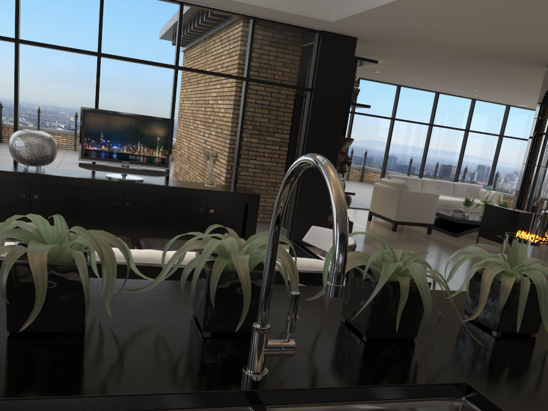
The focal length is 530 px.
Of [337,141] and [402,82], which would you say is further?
[402,82]

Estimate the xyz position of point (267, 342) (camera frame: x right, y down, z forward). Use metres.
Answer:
(-0.01, 0.24, 0.92)

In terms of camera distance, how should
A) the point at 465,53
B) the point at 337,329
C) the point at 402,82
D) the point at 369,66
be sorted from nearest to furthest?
1. the point at 337,329
2. the point at 465,53
3. the point at 369,66
4. the point at 402,82

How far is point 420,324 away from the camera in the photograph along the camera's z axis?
1368 mm

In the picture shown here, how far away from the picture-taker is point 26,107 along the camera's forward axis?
6.00 m

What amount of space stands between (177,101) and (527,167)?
4568mm

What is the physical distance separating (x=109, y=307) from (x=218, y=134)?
584 centimetres

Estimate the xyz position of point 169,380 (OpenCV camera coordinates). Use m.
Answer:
(-0.18, 0.30, 0.89)

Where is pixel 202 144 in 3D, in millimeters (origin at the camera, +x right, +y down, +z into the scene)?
(-879, -744, 6667)

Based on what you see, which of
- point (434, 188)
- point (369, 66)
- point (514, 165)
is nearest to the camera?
point (369, 66)

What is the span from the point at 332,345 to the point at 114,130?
5185 mm

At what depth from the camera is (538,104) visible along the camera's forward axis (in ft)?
23.1

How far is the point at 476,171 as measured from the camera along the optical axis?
12770 millimetres

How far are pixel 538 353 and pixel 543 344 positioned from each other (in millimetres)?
92

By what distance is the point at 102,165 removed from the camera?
588cm

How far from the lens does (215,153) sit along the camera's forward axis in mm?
6205

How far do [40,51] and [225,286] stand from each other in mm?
5729

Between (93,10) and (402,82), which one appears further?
(402,82)

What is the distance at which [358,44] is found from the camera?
293 inches

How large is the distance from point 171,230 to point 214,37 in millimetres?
2355

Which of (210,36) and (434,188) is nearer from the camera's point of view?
(210,36)

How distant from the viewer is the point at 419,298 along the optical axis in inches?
48.1

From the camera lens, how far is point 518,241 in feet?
23.0
